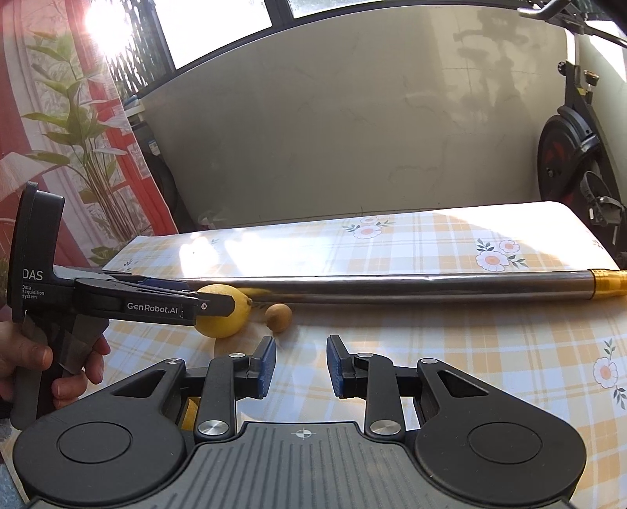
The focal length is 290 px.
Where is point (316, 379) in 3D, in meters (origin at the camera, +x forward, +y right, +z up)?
(0.229, 0.013, -0.087)

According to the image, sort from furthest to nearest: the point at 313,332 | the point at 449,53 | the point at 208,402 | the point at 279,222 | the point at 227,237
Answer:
the point at 279,222 → the point at 449,53 → the point at 227,237 → the point at 313,332 → the point at 208,402

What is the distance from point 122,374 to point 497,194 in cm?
151.2

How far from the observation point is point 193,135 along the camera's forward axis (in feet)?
4.772

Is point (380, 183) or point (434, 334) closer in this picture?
point (434, 334)

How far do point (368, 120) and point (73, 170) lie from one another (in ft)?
3.914

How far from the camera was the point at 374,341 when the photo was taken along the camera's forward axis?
0.798 ft

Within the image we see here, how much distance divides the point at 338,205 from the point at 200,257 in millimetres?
1115

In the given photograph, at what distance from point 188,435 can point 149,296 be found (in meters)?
0.140

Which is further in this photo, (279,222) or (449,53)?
(279,222)

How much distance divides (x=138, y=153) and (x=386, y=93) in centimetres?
104.2

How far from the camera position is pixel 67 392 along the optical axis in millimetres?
153

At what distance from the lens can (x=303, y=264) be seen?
1.209 ft

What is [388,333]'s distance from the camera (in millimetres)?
245

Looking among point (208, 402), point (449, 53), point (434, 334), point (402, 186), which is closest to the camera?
point (208, 402)

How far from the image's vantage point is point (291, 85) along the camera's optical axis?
3.770ft

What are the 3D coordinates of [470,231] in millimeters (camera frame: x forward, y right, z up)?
(327, 216, 53)

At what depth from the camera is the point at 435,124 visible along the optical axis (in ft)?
3.479

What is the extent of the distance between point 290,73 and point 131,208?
904 mm

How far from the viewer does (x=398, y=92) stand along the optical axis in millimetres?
1029

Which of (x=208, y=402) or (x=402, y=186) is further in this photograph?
(x=402, y=186)

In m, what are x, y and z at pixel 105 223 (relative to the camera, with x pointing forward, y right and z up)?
(0.849, -0.681, 0.175)

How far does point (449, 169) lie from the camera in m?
1.159
